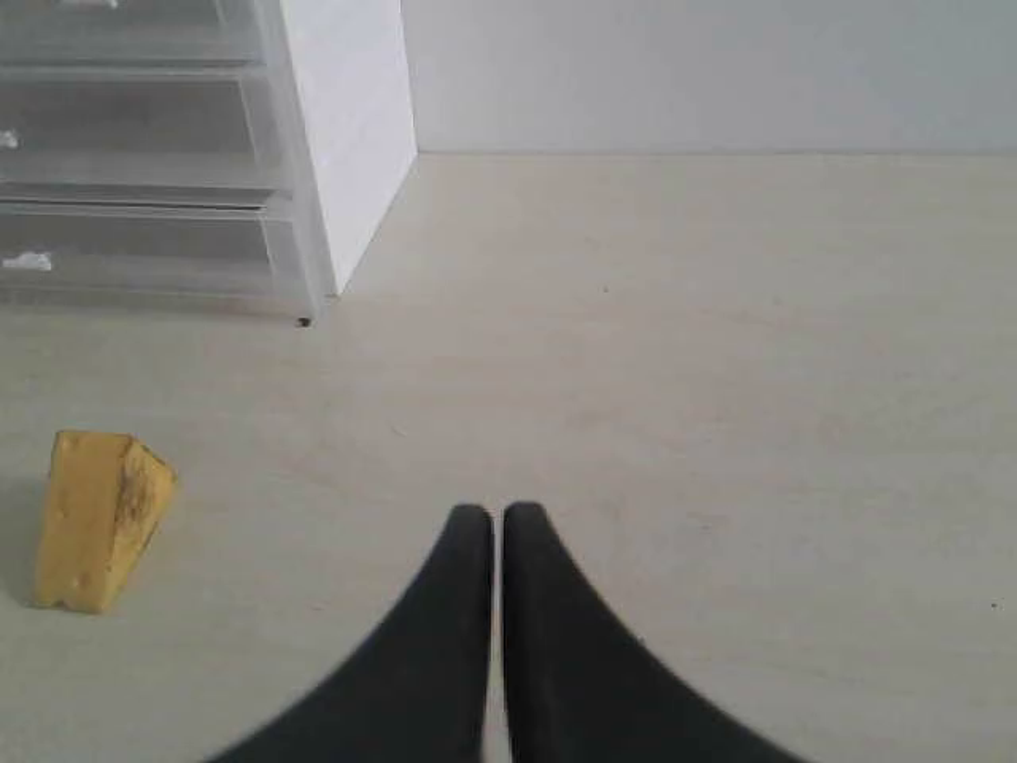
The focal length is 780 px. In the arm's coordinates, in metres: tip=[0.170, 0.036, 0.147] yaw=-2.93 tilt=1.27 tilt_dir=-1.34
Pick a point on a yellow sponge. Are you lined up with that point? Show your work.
Yellow sponge: at (100, 518)
Where the gripper would land if lowered straight down: below the picture
Offset right in the picture ≈ -0.169 m
Offset up in the picture ≈ 0.137 m
Picture right, in the arm's axes = (cos(yaw), sin(yaw)) = (cos(-2.93), sin(-2.93)) = (-0.978, -0.210)
Picture up, in the arm's axes = (-sin(yaw), cos(yaw)) = (0.210, -0.978)
Move = offset right × picture right + offset up × picture up = -0.169 × (-0.978, -0.210) + 0.137 × (0.210, -0.978) = (0.194, -0.098) m
New position = tip + move = (0.170, 0.036) + (0.194, -0.098) = (0.364, -0.062) m
Length of the move = √(0.194² + (-0.098)²) = 0.217 m
Lined up (within 0.02 m)? 0.217 ≥ 0.02, so no
